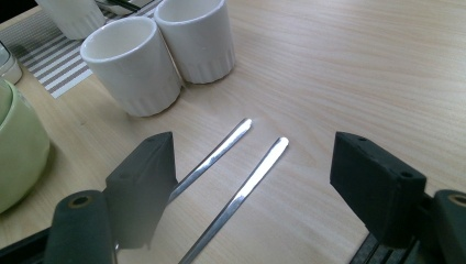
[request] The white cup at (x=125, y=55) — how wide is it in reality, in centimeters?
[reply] 5.7
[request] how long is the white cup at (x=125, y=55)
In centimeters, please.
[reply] 8.6
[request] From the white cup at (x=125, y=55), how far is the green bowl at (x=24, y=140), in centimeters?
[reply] 9.6
